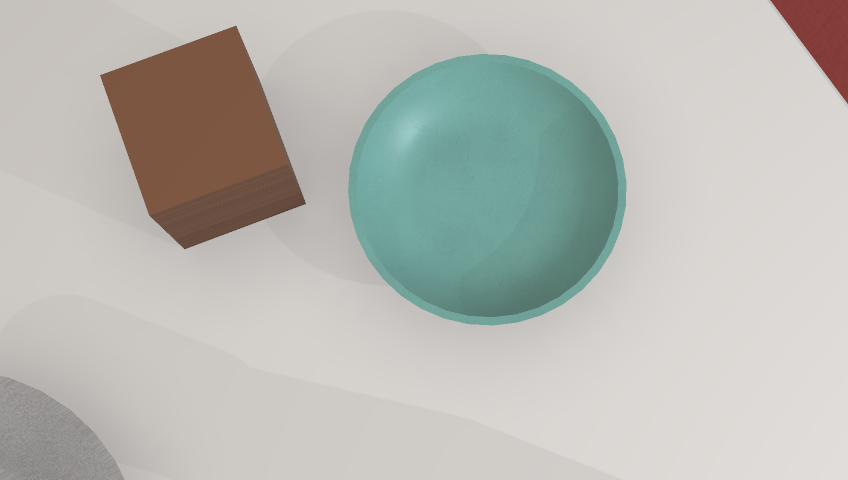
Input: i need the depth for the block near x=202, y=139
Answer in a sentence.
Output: The camera is separated from the block near x=202, y=139 by 43.8cm.
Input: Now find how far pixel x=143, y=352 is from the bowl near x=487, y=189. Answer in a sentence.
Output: A string stretched from the bowl near x=487, y=189 to pixel x=143, y=352 would measure 14.2cm.
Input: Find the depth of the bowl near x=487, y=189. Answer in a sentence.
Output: The range from the camera to the bowl near x=487, y=189 is 49.4cm.
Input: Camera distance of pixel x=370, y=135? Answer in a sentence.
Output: Pixel x=370, y=135 appears at a camera distance of 48.3cm.
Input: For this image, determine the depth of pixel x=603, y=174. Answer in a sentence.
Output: The distance from the camera to pixel x=603, y=174 is 48.4cm.
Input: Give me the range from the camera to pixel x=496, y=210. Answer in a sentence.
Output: As far as I can tell, pixel x=496, y=210 is 49.2cm from the camera.
